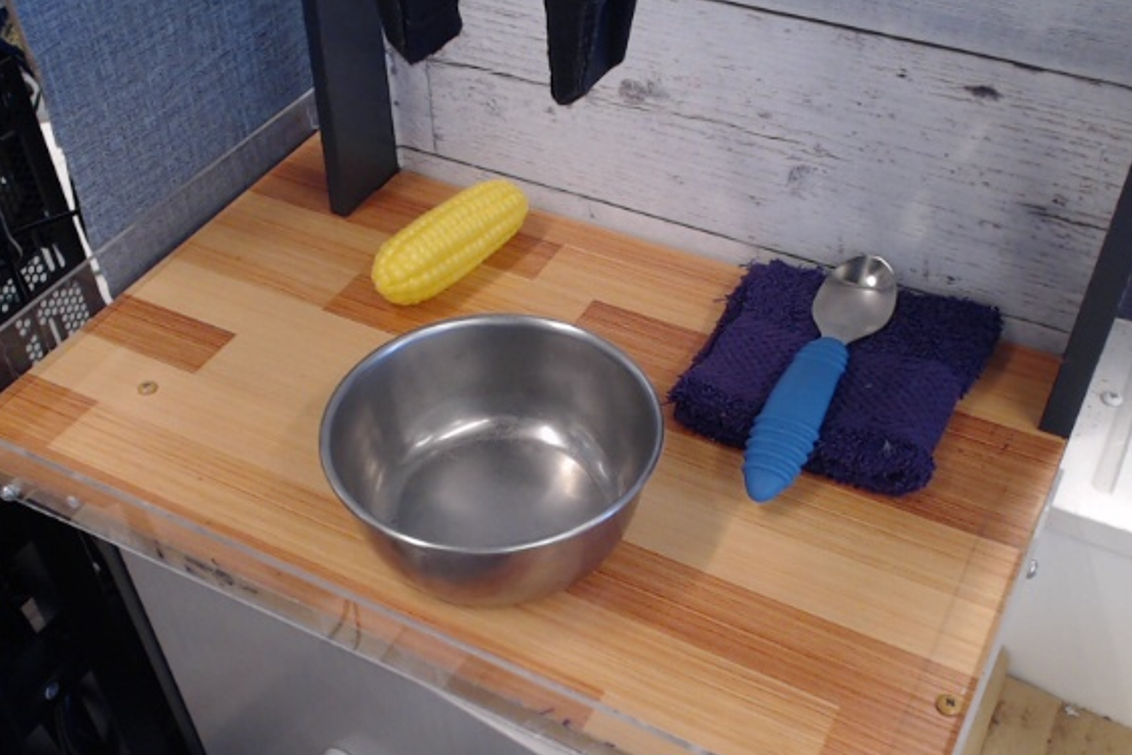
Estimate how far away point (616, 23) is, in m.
0.34
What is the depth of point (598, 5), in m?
0.32
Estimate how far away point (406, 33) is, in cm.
36.4
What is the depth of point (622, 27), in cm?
34.5
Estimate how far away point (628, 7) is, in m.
0.34
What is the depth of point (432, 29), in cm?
37.4
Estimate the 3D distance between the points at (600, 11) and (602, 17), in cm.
2.0
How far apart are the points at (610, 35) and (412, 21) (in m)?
0.06
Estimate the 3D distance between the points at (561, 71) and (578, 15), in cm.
2.0
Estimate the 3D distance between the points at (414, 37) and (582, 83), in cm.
6.2
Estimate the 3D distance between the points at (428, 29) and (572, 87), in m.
0.06
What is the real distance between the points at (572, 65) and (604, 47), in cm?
2.0
